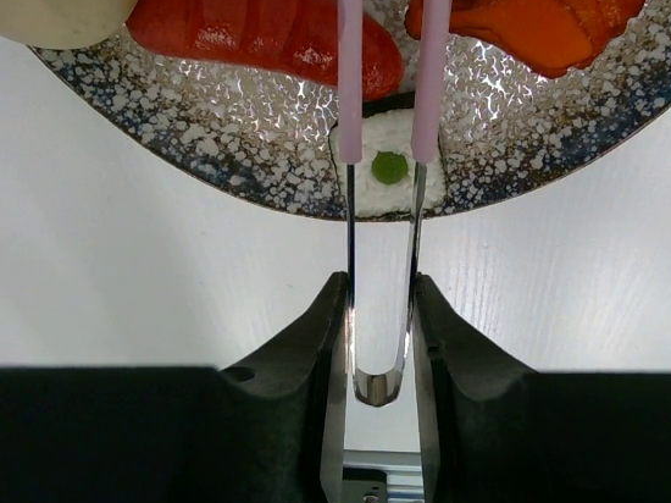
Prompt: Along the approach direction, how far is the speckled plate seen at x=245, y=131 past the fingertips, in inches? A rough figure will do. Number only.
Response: 3

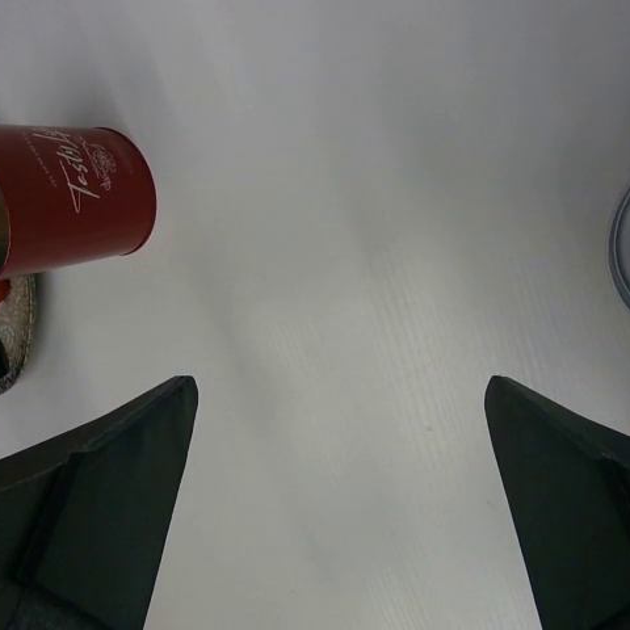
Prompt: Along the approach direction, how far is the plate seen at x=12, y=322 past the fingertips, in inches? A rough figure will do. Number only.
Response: 8

